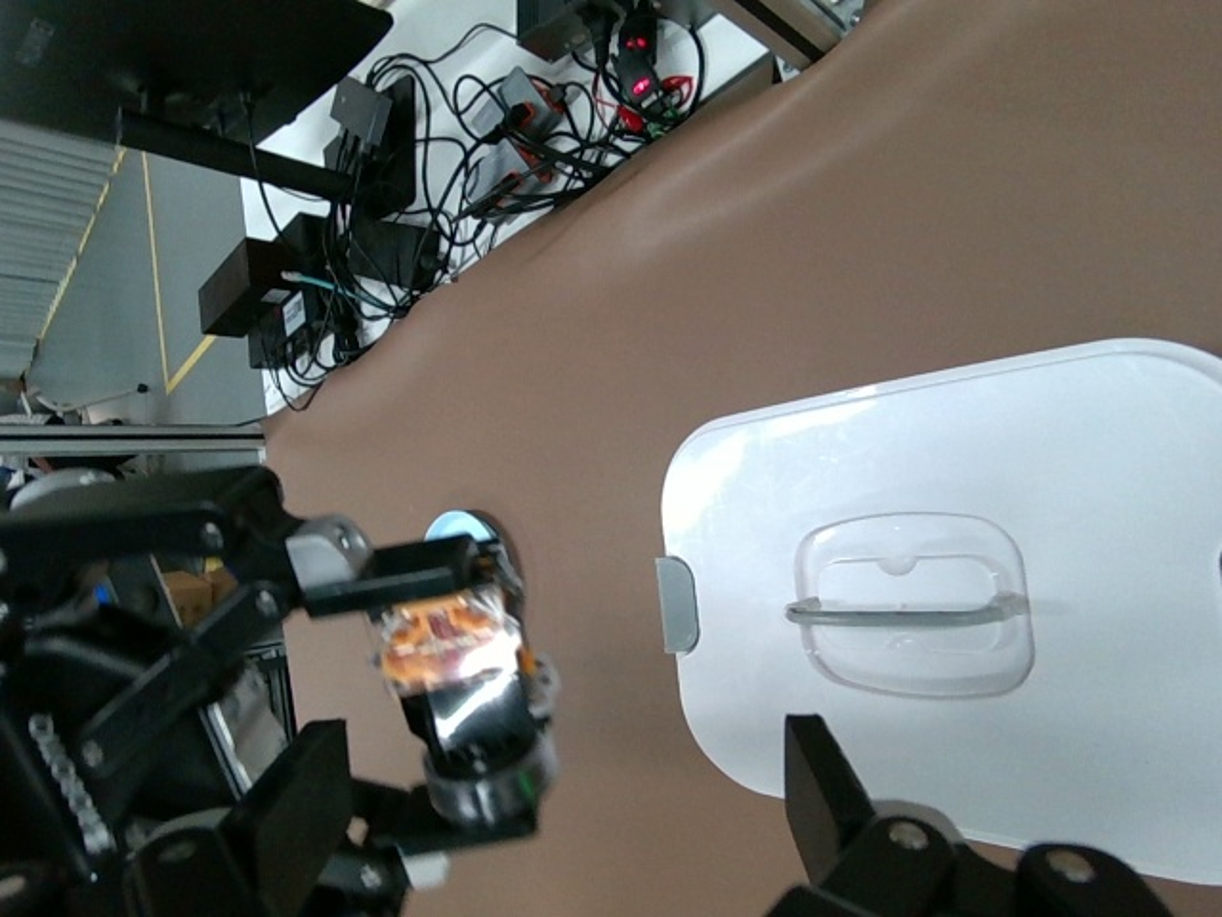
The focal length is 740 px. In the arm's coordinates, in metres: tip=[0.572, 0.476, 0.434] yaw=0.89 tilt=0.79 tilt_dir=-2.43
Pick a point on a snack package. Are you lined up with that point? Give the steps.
Snack package: at (449, 660)
Where the gripper would land if lowered straight down: (990, 579)
Gap right in the picture ≈ -0.059 m
Gap up in the picture ≈ 0.004 m
Picture right, in the arm's axes = (cos(yaw), sin(yaw)) = (cos(0.89), sin(0.89)) = (0.629, 0.777)
Picture up, in the arm's axes = (-sin(yaw), cos(yaw)) = (-0.777, 0.629)
Move = gap right × picture right + gap up × picture up = -0.059 × (0.629, 0.777) + 0.004 × (-0.777, 0.629) = (-0.040, -0.043) m
New position = tip + move = (0.572, 0.476) + (-0.040, -0.043) = (0.532, 0.433) m
Distance to move = √((-0.040)² + (-0.043)²) = 0.059 m
Lined up (within 0.02 m)? 0.059 ≥ 0.02, so no
